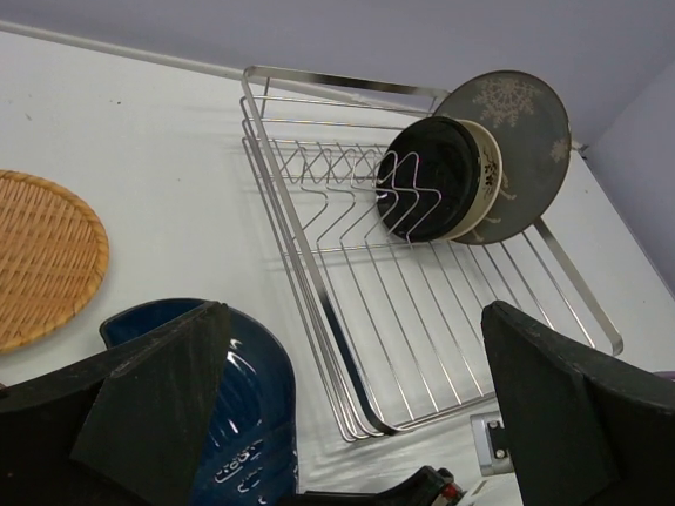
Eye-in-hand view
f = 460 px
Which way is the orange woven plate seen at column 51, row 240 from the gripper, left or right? Left, judging by the image.
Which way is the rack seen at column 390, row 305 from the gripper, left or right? Right, judging by the image.
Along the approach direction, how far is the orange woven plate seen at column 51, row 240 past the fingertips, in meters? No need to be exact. 0.18 meters in the pointing direction.
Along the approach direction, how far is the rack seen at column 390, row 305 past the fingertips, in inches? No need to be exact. 8 inches from the fingertips.
